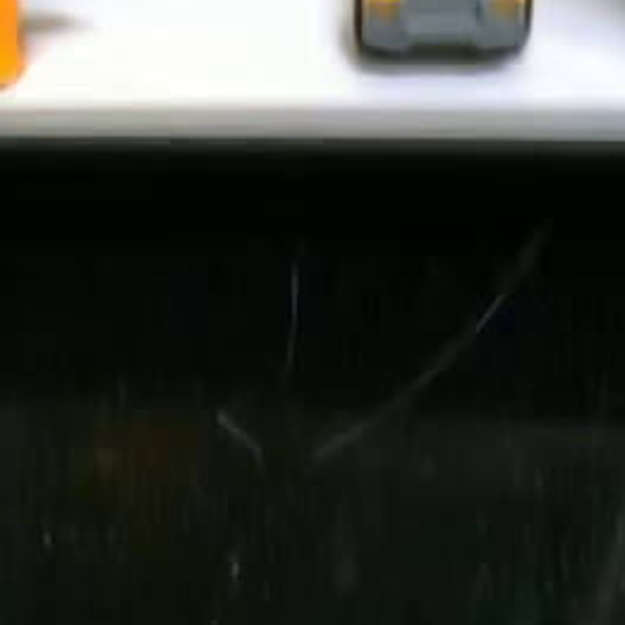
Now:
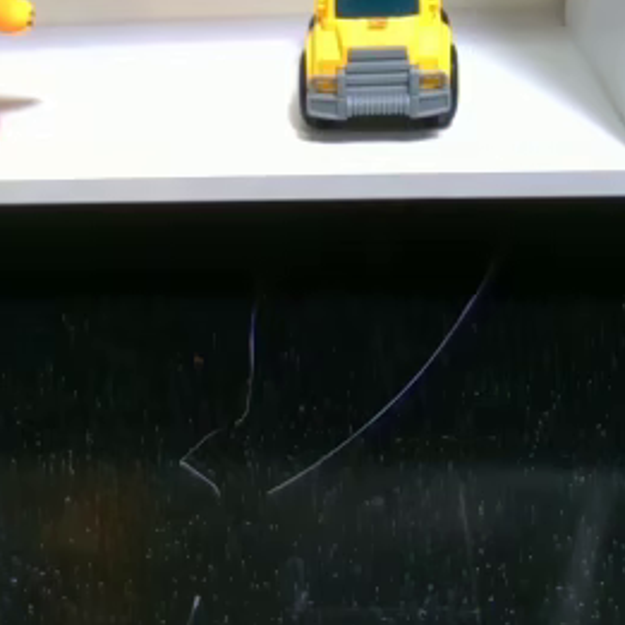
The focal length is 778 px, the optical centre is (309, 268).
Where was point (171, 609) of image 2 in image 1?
[208, 576]
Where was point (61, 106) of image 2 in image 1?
[94, 30]
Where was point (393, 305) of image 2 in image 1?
[447, 252]
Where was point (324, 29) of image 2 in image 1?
out of view
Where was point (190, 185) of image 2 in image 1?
[232, 120]
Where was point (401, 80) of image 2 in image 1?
[469, 4]
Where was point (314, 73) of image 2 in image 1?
out of view
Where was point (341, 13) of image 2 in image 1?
out of view
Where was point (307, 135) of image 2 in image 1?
[361, 66]
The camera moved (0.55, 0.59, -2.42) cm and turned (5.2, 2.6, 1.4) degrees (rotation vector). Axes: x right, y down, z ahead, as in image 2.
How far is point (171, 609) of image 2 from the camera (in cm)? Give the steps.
Same point in image 1: (208, 576)
Lens distortion: small
With the camera's turn undone = (208, 576) rotated by (-5.2, -2.6, -1.4) degrees = (176, 666)
Disparity in y = 666 - 609 = 57 px
Pixels from centre = 666 - 268 = 398 px
Depth = (focal length × move down - pixels from centre × move ahead) / disparity = (778 × 0.59 - 398 × (-2.42)) / 57 = (459.02 - (-963.16)) / 57 = 1422.18 / 57 = 25.0 cm
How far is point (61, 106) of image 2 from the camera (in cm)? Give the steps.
Same point in image 1: (94, 30)
Lens distortion: small
With the camera's turn undone = (94, 30) rotated by (-5.2, -2.6, -1.4) degrees = (56, 108)
Disparity in x = 56 - 61 = -5 px, too small to triangulate
Depth ≈ 37.7 cm
